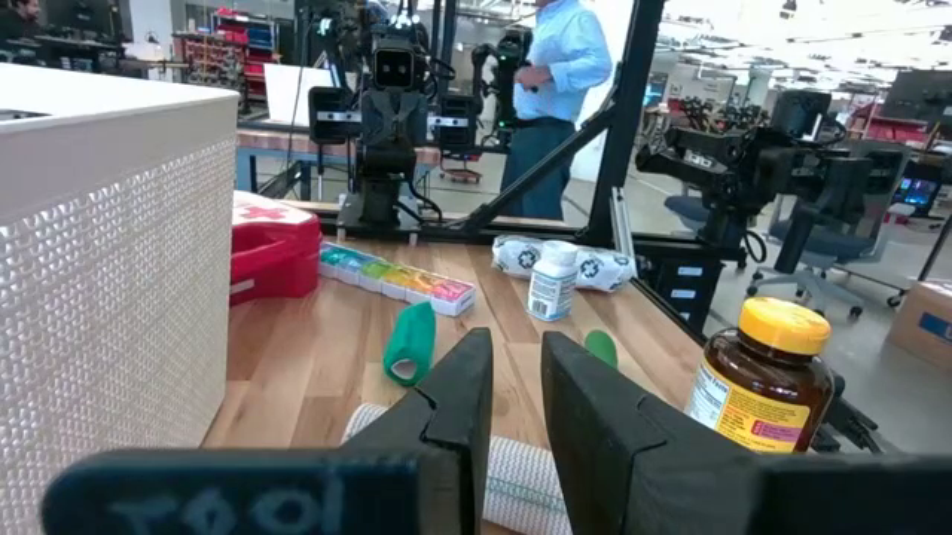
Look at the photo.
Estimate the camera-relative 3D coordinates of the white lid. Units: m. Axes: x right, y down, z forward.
0.092, -0.021, 0.551
